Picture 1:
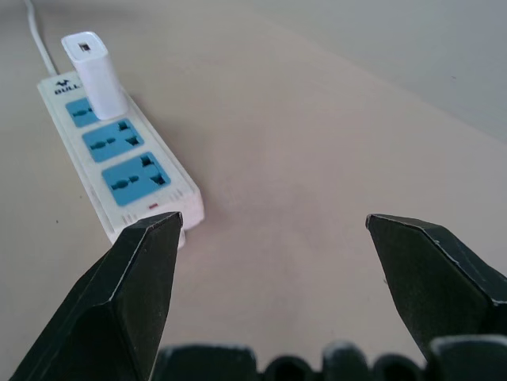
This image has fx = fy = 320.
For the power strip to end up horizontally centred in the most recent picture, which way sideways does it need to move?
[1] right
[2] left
[1] right
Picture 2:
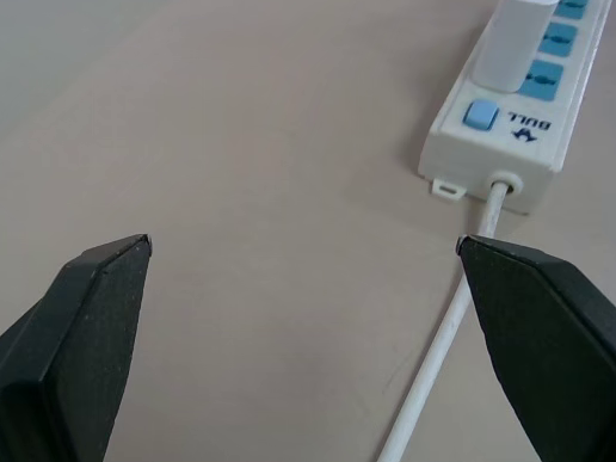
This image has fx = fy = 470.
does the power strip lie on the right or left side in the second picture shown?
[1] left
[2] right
[2] right
